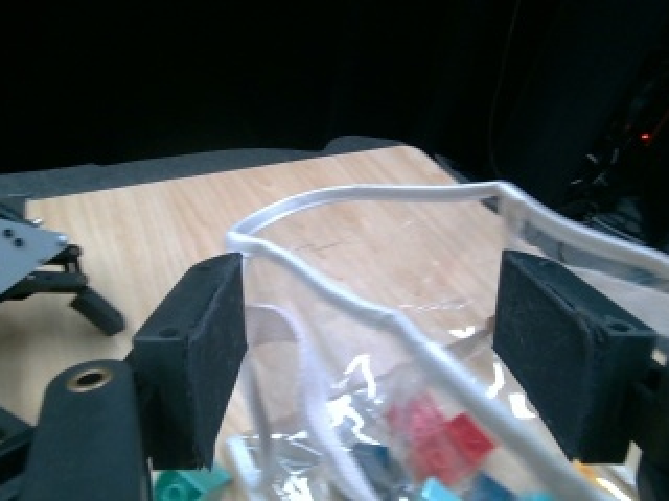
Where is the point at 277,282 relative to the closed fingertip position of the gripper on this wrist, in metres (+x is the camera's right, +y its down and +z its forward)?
(-0.036, 0.009, 0.105)

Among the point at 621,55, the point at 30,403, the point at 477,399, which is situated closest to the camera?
the point at 477,399

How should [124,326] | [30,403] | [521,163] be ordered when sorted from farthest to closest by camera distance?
1. [521,163]
2. [124,326]
3. [30,403]

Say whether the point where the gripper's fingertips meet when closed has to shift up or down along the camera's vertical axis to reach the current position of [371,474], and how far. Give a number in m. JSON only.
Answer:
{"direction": "down", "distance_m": 0.133}

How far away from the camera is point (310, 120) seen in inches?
61.54

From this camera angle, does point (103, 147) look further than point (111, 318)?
Yes

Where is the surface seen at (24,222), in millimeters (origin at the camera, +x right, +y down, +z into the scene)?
(-202, -18, 293)

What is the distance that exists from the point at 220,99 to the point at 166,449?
1.463 meters

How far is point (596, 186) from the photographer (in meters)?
1.764

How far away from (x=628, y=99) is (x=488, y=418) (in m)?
1.885

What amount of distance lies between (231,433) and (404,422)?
0.401ft

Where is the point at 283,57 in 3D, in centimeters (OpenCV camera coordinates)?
(-15.6, -58.9, 138.0)

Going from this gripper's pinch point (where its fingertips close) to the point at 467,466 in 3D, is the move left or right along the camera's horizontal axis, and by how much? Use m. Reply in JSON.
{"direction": "right", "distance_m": 0.081}

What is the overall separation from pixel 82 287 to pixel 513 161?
5.109ft

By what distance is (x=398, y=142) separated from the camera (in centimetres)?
175.3

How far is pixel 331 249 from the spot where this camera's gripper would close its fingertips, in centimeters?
35.2

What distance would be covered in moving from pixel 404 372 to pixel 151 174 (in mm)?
1357

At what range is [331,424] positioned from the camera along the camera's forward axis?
0.316 metres

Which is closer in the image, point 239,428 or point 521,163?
point 239,428

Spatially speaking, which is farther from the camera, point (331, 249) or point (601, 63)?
point (601, 63)

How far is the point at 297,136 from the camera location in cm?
159.5

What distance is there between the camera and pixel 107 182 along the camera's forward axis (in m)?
1.436

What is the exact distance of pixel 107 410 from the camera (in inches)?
2.20

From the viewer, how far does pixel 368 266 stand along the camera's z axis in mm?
456

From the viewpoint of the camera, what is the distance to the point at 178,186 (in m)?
0.502

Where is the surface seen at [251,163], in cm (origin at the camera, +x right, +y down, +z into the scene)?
(-28.4, -29.8, 156.2)

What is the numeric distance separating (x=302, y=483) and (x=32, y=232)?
22.1 cm
